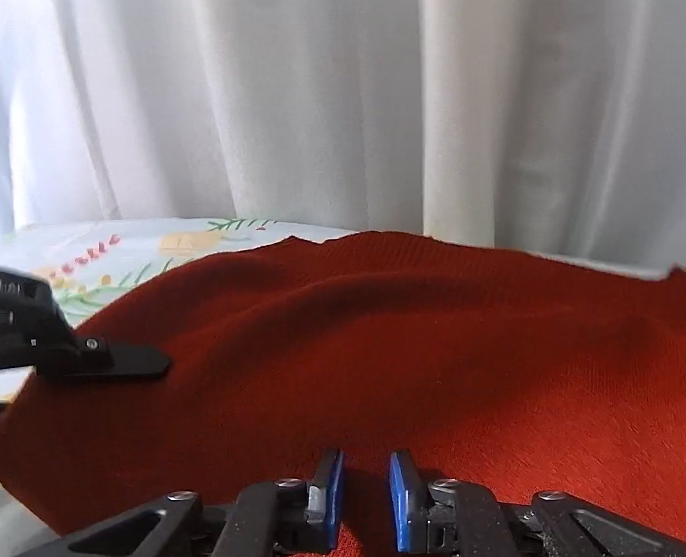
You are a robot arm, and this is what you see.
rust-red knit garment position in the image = (488,376)
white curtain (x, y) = (359,72)
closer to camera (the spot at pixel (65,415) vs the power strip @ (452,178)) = not in this picture
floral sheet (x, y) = (99,272)
